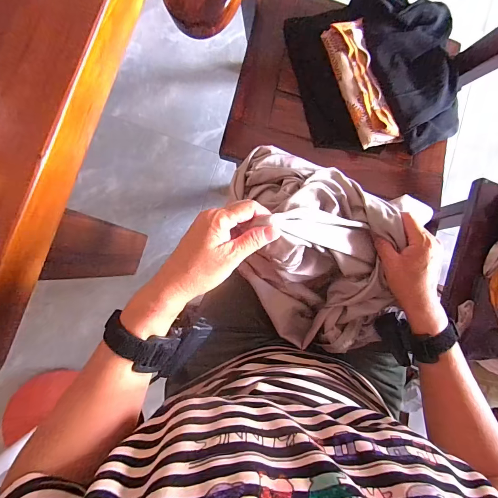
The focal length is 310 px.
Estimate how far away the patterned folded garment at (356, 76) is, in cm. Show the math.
Endpoints: (339, 22), (382, 146)
True size ≈ 26.1 cm
Apparent size = sqrt((382 - 339)^2 + (146 - 22)^2) = 131 px
Depth = focal length * true size / apparent size = 310 * 26.1 / 131 = 61.8 cm
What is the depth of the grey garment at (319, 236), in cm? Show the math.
Endpoints: (231, 181), (405, 245)
True size ≈ 23.4 cm
Apparent size = sqrt((405 - 231)^2 + (245 - 181)^2) = 185 px
Depth = focal length * true size / apparent size = 310 * 23.4 / 185 = 39.2 cm
